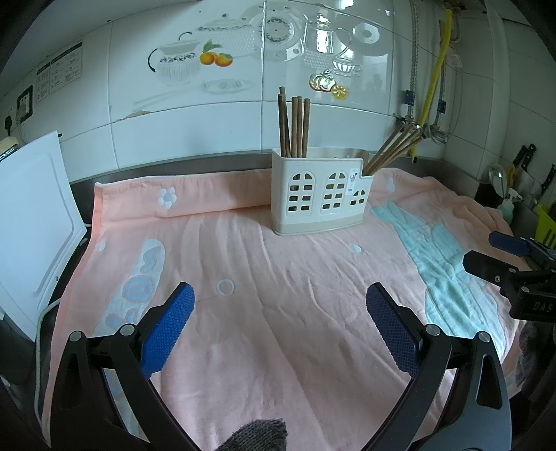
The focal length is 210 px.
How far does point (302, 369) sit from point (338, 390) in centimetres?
4.7

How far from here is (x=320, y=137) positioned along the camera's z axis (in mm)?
462

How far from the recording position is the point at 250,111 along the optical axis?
1.281 ft

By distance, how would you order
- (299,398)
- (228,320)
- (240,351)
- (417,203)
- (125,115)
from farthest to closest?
(417,203) > (125,115) > (228,320) > (240,351) > (299,398)

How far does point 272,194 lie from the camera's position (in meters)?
0.37

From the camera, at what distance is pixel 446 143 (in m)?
0.56

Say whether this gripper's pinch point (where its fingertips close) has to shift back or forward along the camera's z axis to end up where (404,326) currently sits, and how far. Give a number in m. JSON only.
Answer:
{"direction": "back", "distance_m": 0.066}

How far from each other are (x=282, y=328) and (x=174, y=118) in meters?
0.41

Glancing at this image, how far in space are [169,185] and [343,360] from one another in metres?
0.42

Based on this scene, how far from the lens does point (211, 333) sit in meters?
0.22

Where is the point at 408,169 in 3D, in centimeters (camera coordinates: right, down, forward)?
(38.2, -16.3, 54.2)

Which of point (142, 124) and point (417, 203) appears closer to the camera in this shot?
point (142, 124)

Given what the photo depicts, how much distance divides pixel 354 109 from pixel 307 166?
26.3 cm

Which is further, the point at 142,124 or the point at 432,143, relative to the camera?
the point at 432,143

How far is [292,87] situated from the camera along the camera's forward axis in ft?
1.25

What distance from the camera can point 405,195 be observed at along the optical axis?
53.7 centimetres

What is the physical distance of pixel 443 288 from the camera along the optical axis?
26.9 cm

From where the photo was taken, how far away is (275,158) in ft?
1.07

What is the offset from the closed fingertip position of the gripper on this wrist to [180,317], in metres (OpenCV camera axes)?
(-0.045, 0.007, -0.048)

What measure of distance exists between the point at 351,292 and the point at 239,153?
13.28 inches

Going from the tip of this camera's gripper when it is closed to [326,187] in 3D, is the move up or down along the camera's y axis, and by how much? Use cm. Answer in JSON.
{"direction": "up", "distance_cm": 9.6}

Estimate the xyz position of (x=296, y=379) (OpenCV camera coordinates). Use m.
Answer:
(0.017, 0.160, 0.178)

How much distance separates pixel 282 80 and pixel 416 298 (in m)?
0.47

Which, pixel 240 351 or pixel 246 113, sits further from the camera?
pixel 246 113

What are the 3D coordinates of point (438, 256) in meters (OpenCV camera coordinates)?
(0.316, 0.064, 0.337)

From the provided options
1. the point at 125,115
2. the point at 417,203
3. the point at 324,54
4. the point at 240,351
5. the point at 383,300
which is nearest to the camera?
the point at 383,300

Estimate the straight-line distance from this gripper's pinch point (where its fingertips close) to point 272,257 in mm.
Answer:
204
